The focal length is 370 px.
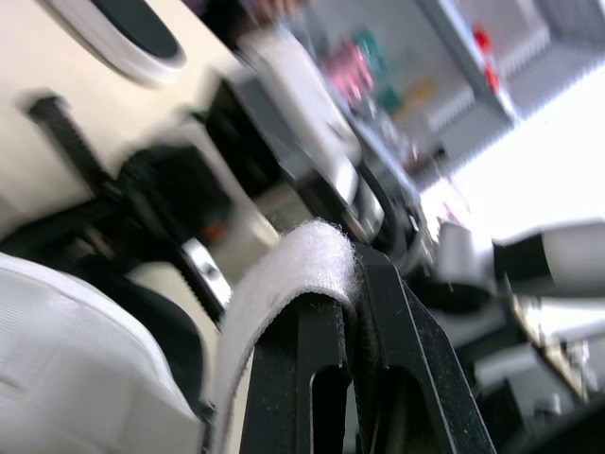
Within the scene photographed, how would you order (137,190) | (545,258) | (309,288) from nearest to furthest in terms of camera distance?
1. (309,288)
2. (137,190)
3. (545,258)

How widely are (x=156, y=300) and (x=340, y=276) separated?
120 millimetres

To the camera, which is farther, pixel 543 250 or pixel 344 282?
pixel 543 250

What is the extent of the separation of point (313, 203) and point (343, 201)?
12 mm

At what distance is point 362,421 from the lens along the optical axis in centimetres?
6.4

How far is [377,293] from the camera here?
67 millimetres

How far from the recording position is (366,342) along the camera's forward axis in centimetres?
6.4

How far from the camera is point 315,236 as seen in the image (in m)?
0.08

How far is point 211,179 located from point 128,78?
196 millimetres

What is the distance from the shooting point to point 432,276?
0.29m

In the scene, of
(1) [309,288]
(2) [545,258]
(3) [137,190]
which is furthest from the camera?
(2) [545,258]

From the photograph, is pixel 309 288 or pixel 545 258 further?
pixel 545 258

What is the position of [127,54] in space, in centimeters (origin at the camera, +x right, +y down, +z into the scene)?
(-13.2, -12.9, 27.7)

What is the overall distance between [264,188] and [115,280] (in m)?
0.07

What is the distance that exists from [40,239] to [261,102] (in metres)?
0.09

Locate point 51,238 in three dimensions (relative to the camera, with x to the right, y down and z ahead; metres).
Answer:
(-0.091, 0.004, 0.134)

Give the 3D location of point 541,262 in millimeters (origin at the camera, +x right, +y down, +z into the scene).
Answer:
(178, 27, 275)

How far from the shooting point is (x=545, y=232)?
0.29 m

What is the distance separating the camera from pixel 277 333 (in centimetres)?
6.3

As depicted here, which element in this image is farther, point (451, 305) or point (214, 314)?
point (451, 305)

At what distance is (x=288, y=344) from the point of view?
6.1cm

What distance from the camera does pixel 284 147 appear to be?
0.12 meters

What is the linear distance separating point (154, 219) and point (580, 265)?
0.920ft
